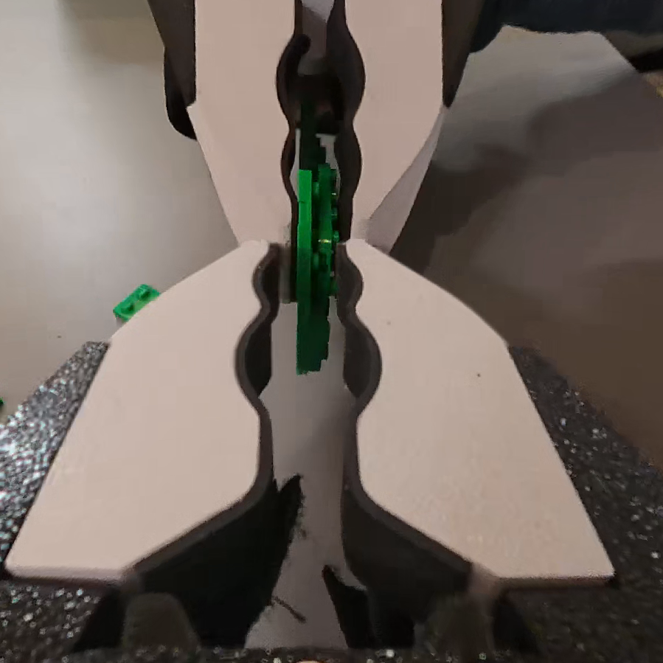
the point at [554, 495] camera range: 75 millimeters
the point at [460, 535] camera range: 70 millimeters
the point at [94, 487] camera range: 72 millimeters
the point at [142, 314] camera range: 99 millimeters
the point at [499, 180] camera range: 261 millimeters
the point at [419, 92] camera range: 150 millimeters
